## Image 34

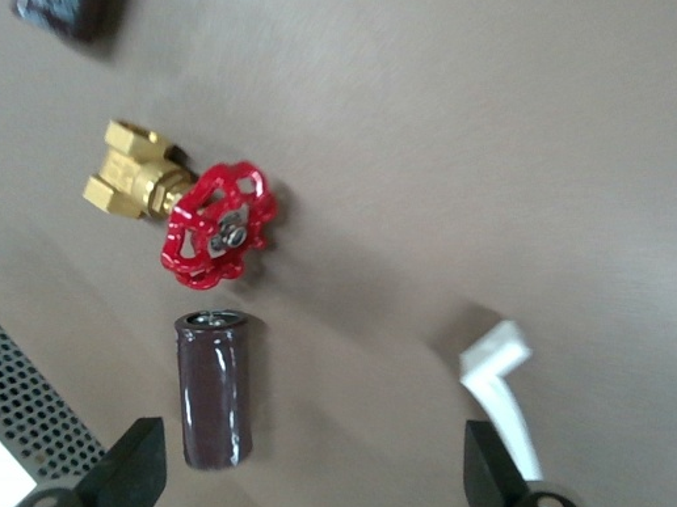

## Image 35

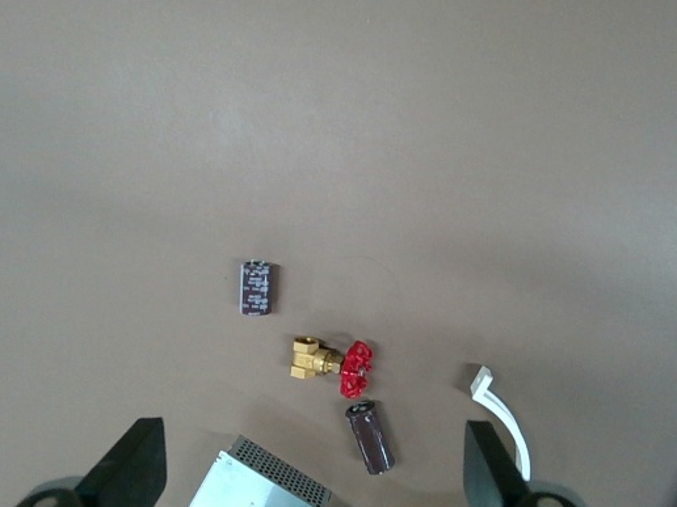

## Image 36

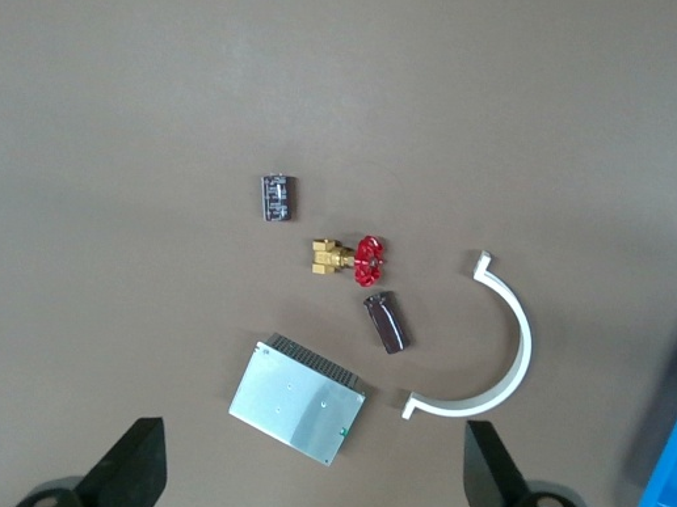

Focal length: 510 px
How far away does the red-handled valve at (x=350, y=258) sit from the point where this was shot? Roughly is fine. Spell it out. Fifty-three centimetres.
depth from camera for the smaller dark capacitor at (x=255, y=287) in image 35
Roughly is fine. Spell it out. Forty-seven centimetres.
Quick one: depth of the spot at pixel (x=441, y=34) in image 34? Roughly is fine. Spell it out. Nineteen centimetres.
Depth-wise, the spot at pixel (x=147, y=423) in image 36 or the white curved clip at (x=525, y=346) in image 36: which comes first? The spot at pixel (x=147, y=423) in image 36.
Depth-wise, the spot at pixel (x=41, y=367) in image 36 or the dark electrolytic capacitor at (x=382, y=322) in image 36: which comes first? The dark electrolytic capacitor at (x=382, y=322) in image 36.
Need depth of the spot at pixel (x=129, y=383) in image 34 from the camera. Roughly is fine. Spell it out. Twenty-four centimetres.
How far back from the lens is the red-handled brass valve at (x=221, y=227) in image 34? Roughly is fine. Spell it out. Eighteen centimetres.
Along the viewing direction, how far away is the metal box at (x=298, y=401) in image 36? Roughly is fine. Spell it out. Fifty-five centimetres.
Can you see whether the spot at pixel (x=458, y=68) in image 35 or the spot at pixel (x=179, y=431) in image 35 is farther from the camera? The spot at pixel (x=179, y=431) in image 35.
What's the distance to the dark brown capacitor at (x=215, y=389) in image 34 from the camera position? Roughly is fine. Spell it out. Twenty-one centimetres.
